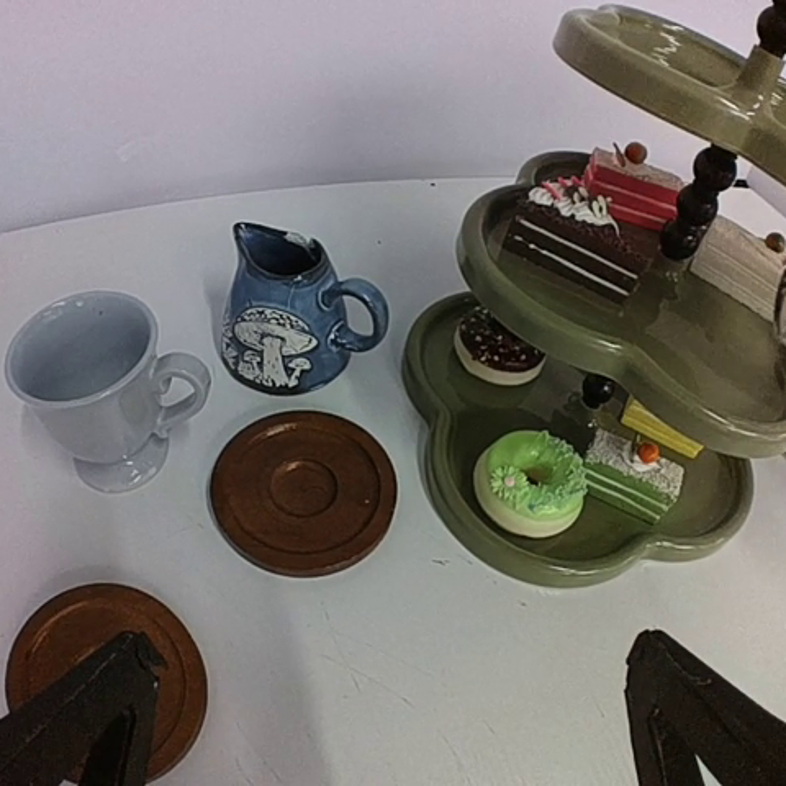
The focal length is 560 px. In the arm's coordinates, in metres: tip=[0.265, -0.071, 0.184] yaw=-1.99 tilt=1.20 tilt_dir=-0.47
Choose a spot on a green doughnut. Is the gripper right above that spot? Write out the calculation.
Green doughnut: pixel (531, 480)
Spot straight below the gripper: (344, 755)
Offset right in the picture: about 0.107 m
Offset up in the picture: about 0.161 m
Picture right, in the arm's axes = (cos(yaw), sin(yaw)) = (cos(-1.99), sin(-1.99)) = (-0.407, -0.913)
Picture up, in the arm's axes = (-sin(yaw), cos(yaw)) = (0.913, -0.407)
Move = offset right * picture right + offset up * picture up = 0.107 * (-0.407, -0.913) + 0.161 * (0.913, -0.407) = (0.103, -0.163) m
New position = tip + move = (0.265, -0.071) + (0.103, -0.163) = (0.368, -0.234) m
Distance to move = sqrt(0.103^2 + (-0.163)^2) = 0.193 m
Lined up (within 0.02 m)? 0.193 >= 0.02, so no
